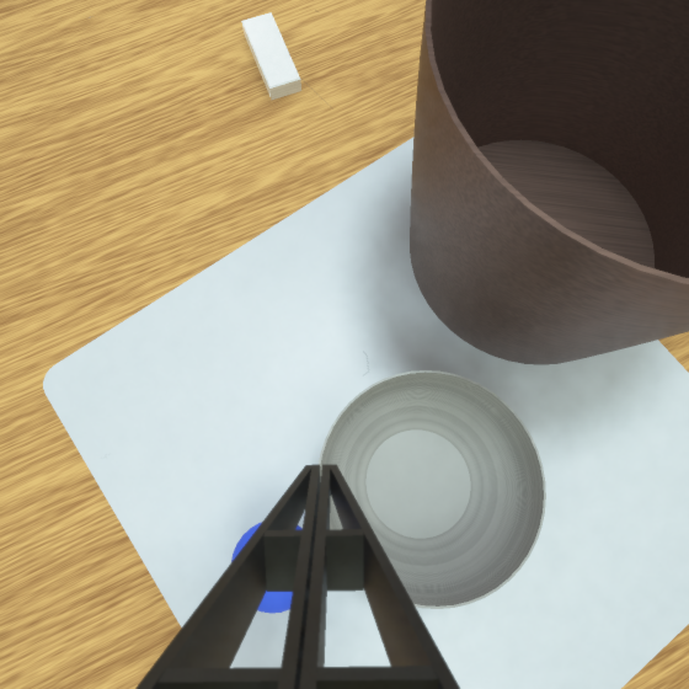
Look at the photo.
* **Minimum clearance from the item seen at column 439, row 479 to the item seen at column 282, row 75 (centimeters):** 20.5 centimeters
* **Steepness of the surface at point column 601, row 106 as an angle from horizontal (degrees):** 83°
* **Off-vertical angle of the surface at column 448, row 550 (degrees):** 54°
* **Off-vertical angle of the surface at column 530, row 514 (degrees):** 9°
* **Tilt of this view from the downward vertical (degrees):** 16°
